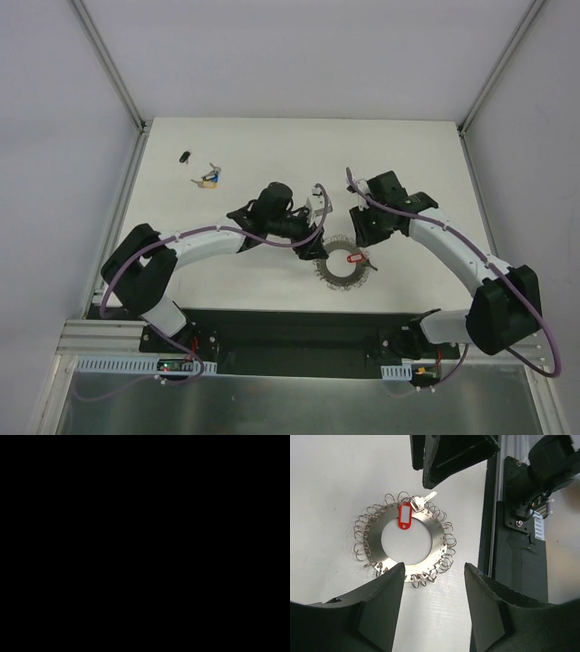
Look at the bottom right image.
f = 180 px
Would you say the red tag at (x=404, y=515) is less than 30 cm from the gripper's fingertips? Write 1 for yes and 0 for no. 1
